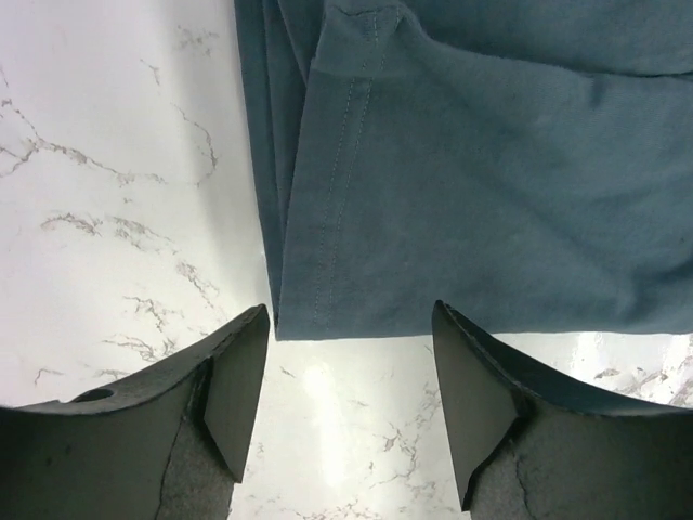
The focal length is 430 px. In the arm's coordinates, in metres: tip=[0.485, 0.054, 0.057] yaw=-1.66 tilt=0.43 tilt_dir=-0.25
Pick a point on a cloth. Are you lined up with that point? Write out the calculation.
Cloth: at (484, 156)
Spot straight below the gripper: (342, 265)
Error right in the picture ~ 0.058 m
Error up in the picture ~ 0.045 m
Picture right, in the arm's axes = (cos(yaw), sin(yaw)) = (cos(-1.66), sin(-1.66)) = (-0.089, -0.996)
Picture up, in the arm's axes = (-sin(yaw), cos(yaw)) = (0.996, -0.089)
Move = error right * picture right + error up * picture up = 0.058 * (-0.089, -0.996) + 0.045 * (0.996, -0.089) = (0.040, -0.062) m
Target = tip + move = (0.485, 0.054) + (0.040, -0.062) = (0.525, -0.008) m
Length of the move = sqrt(0.040**2 + (-0.062)**2) = 0.074 m
Lined up (within 0.02 m)? 0.074 >= 0.02, so no
